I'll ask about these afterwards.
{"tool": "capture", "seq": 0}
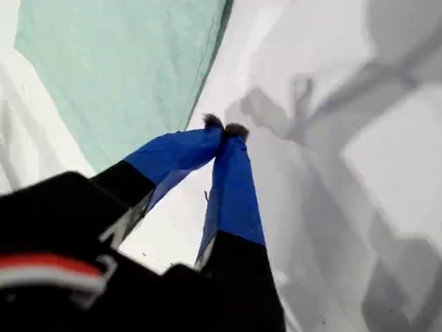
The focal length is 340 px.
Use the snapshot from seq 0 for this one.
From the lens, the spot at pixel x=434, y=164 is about 12.7 cm away.
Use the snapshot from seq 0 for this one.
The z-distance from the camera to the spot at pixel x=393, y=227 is 14.4 cm.
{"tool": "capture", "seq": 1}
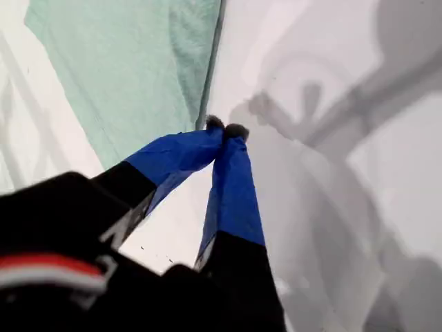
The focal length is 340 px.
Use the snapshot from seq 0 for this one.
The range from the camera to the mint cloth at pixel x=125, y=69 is 24.9 cm.
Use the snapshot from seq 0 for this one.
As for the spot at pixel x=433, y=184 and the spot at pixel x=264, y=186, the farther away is the spot at pixel x=264, y=186.
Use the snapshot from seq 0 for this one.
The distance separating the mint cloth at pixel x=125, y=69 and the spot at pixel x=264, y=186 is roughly 13.9 cm.
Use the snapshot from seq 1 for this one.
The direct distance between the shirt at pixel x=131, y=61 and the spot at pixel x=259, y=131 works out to 12.6 cm.
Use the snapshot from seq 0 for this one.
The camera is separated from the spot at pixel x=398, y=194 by 14.0 cm.
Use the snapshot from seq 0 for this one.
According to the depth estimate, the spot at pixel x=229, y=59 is 18.2 cm from the camera.
